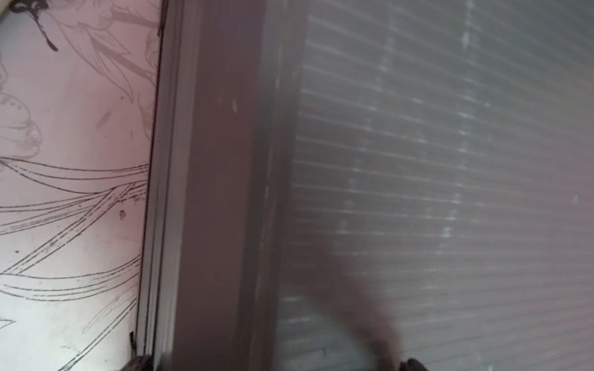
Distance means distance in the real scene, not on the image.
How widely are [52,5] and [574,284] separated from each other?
24.1 centimetres

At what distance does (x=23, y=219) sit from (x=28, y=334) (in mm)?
46

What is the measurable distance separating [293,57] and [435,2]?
0.048 metres

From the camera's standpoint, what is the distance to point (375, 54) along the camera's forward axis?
0.272ft

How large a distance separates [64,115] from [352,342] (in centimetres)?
13.9

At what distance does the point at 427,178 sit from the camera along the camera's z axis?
9.5cm

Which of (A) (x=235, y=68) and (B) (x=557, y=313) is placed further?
(B) (x=557, y=313)

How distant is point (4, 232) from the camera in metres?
0.124

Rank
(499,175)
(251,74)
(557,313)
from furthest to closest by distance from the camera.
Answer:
1. (557,313)
2. (499,175)
3. (251,74)

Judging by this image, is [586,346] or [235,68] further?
[586,346]

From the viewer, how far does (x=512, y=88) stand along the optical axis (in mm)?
112

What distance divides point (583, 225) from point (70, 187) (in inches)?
8.49

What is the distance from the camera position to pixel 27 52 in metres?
0.125

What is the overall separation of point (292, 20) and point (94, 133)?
111 mm

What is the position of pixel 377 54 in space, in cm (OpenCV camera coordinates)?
(2.0, -3.0, 8.3)

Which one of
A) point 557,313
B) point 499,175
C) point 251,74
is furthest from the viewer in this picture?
point 557,313

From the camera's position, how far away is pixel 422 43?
9.1cm

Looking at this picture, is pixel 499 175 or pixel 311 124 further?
pixel 499 175

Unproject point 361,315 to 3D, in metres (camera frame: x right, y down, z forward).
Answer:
(0.017, 0.032, 0.087)

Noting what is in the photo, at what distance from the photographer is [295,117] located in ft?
0.239

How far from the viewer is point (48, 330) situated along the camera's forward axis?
0.132 m

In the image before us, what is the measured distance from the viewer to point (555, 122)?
0.126 metres

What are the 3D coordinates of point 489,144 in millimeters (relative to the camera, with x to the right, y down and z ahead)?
(61, -12, 108)
